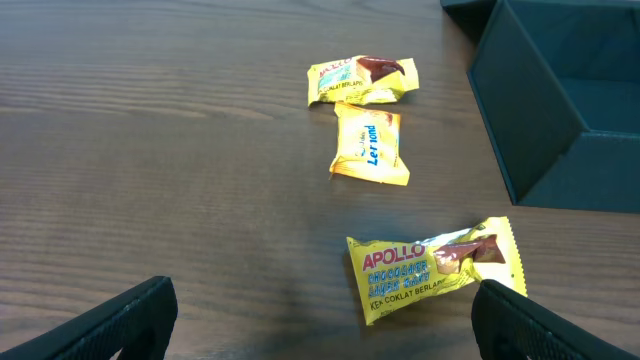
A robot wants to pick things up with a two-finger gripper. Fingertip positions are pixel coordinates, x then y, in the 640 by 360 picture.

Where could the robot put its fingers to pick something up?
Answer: [[417, 232], [440, 318]]

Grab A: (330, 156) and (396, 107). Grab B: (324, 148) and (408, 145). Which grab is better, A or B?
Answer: B

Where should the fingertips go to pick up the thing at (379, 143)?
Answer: [[324, 136], [409, 150]]

